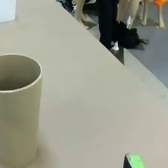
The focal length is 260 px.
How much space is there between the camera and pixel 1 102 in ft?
0.956

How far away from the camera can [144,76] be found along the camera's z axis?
2.155 meters

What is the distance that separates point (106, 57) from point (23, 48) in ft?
0.719

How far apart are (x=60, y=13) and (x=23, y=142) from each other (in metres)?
0.632

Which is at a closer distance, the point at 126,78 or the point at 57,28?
the point at 126,78

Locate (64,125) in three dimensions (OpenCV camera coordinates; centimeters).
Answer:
(-3.4, 7.4, 46.7)

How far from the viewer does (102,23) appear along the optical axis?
2.219 metres

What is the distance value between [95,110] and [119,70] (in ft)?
0.508

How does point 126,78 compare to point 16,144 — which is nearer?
point 16,144

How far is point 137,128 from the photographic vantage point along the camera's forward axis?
0.476m

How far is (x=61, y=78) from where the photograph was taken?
1.915 ft

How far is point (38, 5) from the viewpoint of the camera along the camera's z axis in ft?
3.102

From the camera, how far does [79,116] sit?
48.9cm

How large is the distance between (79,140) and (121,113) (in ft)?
0.366

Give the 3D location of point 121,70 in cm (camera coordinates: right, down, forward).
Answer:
(9.0, -3.3, 62.9)

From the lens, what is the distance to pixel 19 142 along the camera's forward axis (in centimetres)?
34.4

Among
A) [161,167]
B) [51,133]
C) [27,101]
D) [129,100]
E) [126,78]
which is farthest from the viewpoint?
[126,78]
